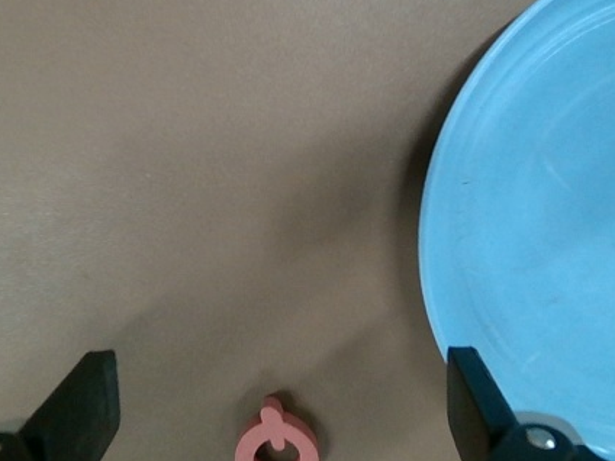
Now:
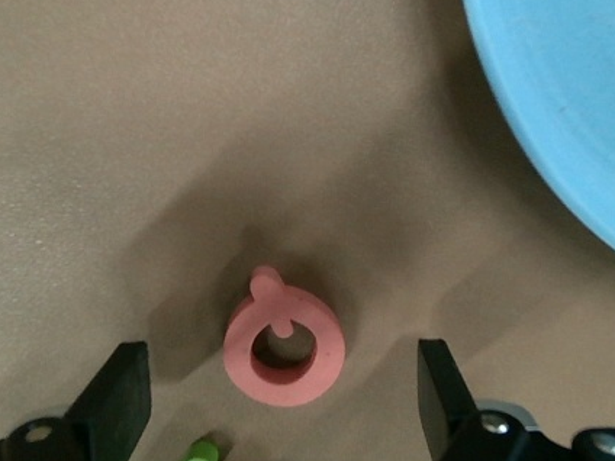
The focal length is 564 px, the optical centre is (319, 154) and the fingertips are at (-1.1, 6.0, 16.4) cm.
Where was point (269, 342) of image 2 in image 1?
[267, 450]
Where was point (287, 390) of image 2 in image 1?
out of view
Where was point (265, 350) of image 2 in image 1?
[264, 454]
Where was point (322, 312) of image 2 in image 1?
[307, 437]
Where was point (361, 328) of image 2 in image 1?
[332, 452]
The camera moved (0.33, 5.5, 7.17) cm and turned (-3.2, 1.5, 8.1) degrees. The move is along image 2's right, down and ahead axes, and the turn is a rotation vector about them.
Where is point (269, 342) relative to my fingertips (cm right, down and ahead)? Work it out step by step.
Match in image 1: (267, 450)
Lens distortion: small
Corrected for the turn = (267, 450) rotated by (3.2, -1.5, -8.1) degrees = (293, 417)
Parallax in y = 417 - 342 = 75 px
Pixels from centre = 417 - 154 = 263 px
Depth = (focal length * move down - pixels from centre * move ahead) / parallax = (564 * 5.5 - 263 * 7.17) / 75 = (3102 - 1885.71) / 75 = 1216.29 / 75 = 16.2 cm
Right of the camera = (x - centre x) * depth / focal length = (269 - 319) * 16.2 / 564 = -1.4 cm
Down from the camera = (y - centre y) * depth / focal length = (342 - 154) * 16.2 / 564 = 5.4 cm
From the fingertips = (right, down, depth) - fingertips = (-1.4, 5.4, 16.2) - (-1.1, 6.0, 16.4) = (-0.3, -0.6, -0.2) cm
Between the fingers? yes
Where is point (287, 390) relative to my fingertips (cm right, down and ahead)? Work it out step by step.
Match in image 1: out of view, so can't triangulate
Depth ~ 15.4 cm
Right of the camera = (x - centre x) * depth / focal length = (287 - 319) * 15.4 / 564 = -0.9 cm
Down from the camera = (y - centre y) * depth / focal length = (390 - 154) * 15.4 / 564 = 6.4 cm
From the fingertips = (right, down, depth) - fingertips = (-0.9, 6.4, 15.4) - (-1.1, 6.0, 16.4) = (0.2, 0.4, -1.0) cm
Between the fingers? yes
